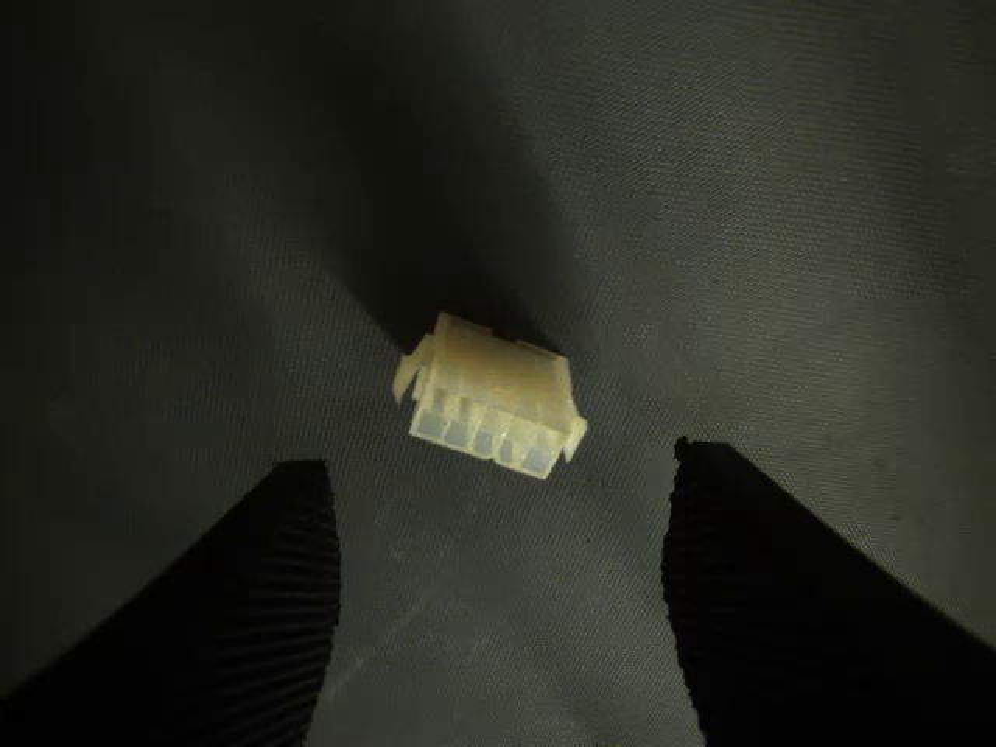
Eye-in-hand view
Relative to the camera, the white terminal located at (487, 400) sits at a depth of 148 millimetres.
The estimated length of the white terminal located at (487, 400) is 35 millimetres.
